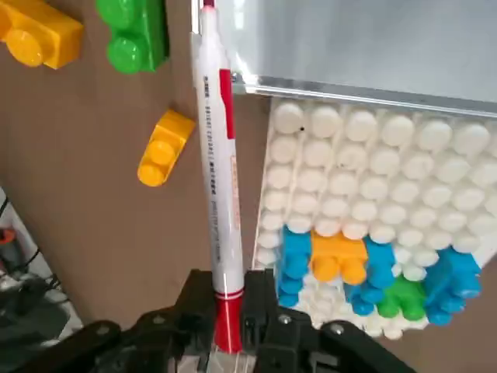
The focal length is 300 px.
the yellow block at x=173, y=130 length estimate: 0.077 metres.
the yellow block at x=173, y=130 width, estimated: 0.030 metres.
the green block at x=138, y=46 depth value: 0.219 metres.
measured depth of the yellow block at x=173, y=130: 0.284 metres.
